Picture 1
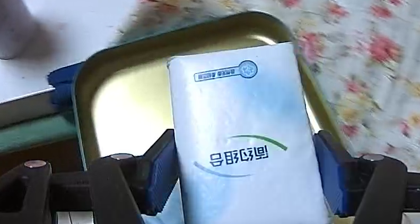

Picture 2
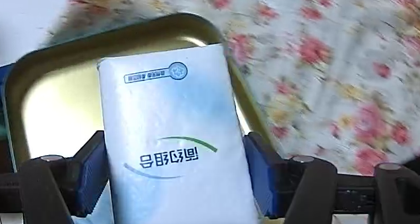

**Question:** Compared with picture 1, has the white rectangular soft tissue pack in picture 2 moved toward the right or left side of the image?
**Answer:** left

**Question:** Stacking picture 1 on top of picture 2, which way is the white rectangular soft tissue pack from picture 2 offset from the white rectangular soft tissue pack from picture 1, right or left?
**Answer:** left

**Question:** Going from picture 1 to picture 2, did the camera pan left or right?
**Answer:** right

